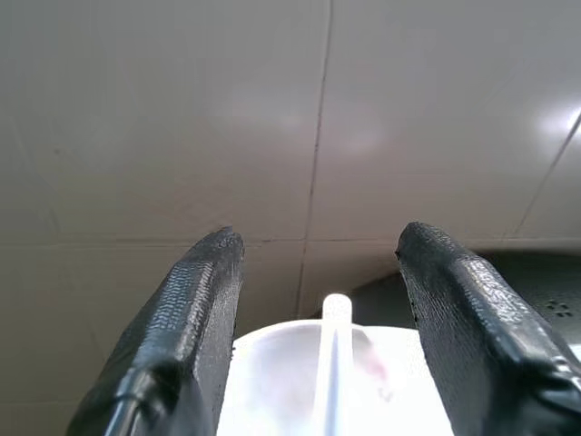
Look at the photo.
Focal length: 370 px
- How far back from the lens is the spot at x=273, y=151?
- 266mm
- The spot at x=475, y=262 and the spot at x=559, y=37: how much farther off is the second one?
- 159mm
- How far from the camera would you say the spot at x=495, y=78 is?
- 245mm
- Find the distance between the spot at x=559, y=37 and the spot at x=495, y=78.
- 41mm
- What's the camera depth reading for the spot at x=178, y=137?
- 252mm
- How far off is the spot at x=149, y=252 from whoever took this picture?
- 312mm
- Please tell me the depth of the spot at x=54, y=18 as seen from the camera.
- 203mm
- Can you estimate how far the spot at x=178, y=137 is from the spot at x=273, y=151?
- 67mm
